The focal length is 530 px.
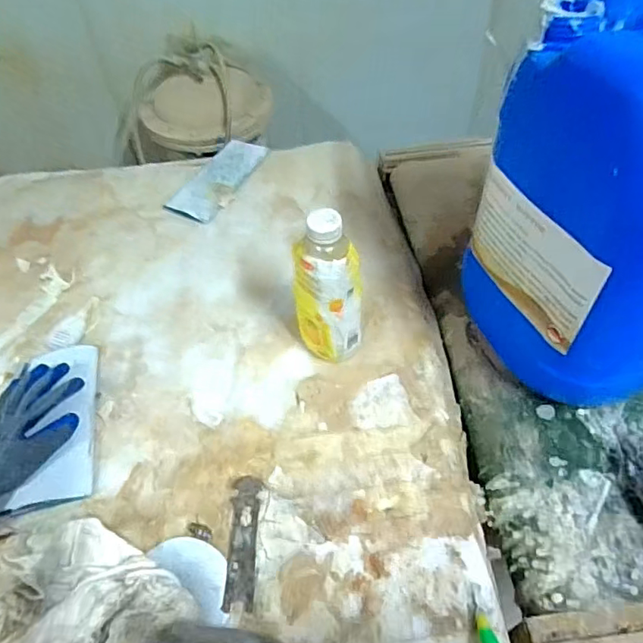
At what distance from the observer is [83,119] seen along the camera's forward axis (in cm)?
149.7

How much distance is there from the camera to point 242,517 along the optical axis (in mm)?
603

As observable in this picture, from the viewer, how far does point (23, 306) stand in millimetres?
842

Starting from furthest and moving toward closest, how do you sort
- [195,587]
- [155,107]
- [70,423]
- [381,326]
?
1. [155,107]
2. [381,326]
3. [70,423]
4. [195,587]

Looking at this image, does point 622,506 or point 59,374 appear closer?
point 622,506

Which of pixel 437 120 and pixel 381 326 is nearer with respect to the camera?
pixel 381 326

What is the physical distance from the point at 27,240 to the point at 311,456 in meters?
0.647

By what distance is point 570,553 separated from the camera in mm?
571

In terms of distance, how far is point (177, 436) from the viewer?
0.677m

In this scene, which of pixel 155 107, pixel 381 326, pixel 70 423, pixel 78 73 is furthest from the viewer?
pixel 78 73

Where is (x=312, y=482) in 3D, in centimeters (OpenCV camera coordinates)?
(-1.0, 19.1, 62.6)

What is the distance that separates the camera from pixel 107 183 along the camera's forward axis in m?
1.048

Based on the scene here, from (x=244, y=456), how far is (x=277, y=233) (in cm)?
43.0

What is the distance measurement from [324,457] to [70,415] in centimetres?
32.6

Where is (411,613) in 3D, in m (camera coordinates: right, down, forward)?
(0.091, 0.298, 0.537)

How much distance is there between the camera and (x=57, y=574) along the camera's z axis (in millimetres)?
525

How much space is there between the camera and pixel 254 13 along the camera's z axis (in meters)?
1.327

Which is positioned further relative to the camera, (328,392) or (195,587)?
(328,392)

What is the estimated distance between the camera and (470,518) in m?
0.610

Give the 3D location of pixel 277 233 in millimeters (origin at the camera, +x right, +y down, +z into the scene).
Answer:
(-79, -157, 935)

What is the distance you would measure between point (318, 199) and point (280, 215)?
2.99 inches

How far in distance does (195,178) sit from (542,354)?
72.2cm

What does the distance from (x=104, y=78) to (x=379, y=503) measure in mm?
1349
